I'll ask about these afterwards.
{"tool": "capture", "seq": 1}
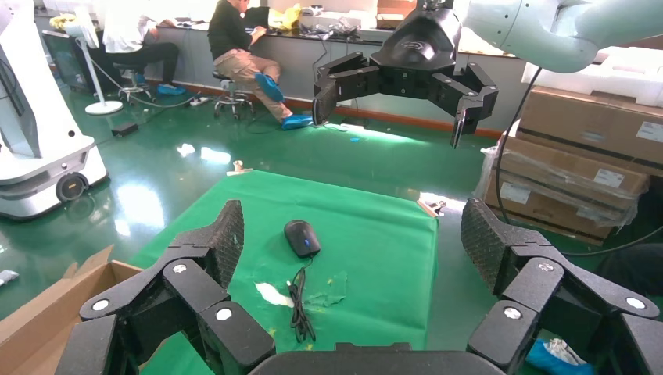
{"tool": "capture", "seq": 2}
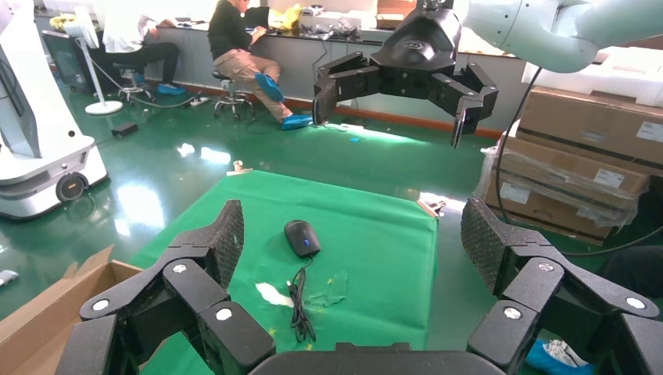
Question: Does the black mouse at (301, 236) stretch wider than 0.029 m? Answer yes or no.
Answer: yes

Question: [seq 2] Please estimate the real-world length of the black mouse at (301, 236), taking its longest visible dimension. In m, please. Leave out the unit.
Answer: 0.088

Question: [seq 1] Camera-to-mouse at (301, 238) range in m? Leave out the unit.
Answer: 0.689

